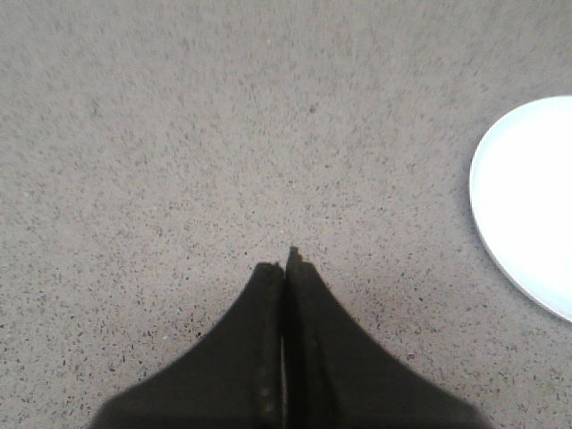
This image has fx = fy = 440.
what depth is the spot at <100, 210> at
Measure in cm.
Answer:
About 32.9 centimetres.
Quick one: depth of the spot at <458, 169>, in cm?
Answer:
About 34.0 centimetres.
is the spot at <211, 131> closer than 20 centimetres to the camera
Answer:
No.
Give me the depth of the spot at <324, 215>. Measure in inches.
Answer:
About 12.8 inches.
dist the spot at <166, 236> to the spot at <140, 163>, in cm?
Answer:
About 6.9 centimetres.
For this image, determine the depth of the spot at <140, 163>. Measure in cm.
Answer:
About 34.9 centimetres.
